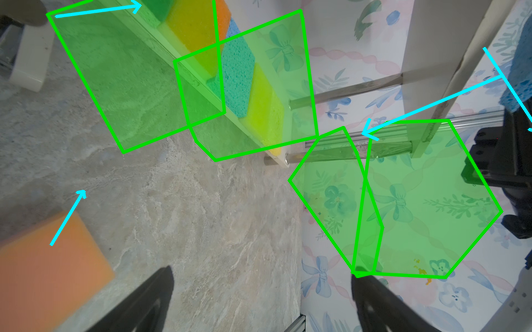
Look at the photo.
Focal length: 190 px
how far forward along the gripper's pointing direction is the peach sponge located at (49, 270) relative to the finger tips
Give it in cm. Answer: 3.6 cm
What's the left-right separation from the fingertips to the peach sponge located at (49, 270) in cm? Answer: 16.2 cm to the left
